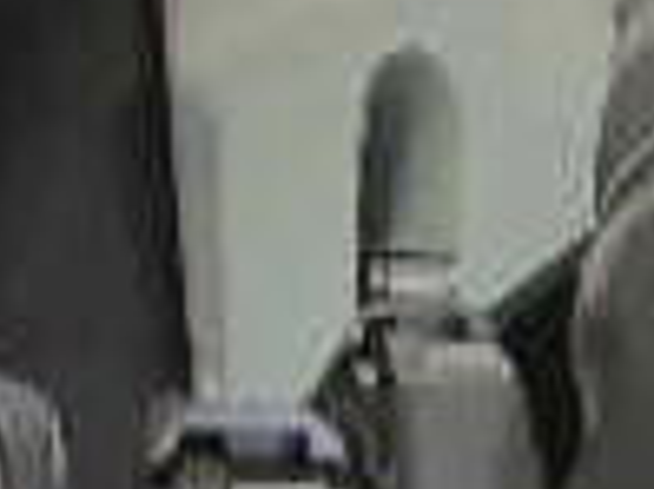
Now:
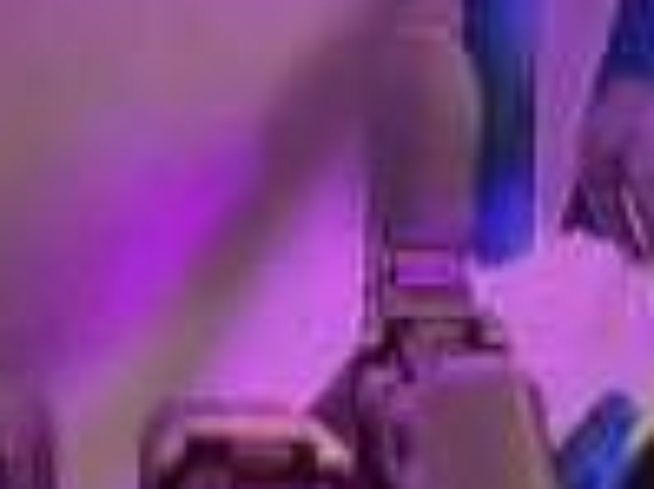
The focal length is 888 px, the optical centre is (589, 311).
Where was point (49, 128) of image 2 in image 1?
out of view
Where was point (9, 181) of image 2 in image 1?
out of view
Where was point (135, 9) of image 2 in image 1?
out of view
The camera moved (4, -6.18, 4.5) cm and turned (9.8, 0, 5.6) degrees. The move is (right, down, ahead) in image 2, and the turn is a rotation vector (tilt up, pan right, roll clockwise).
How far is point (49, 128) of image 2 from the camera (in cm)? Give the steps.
In image 1: out of view, so can't triangulate
Depth ≈ 9.5 cm
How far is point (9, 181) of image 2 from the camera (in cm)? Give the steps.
In image 1: out of view, so can't triangulate
Depth ≈ 9.4 cm
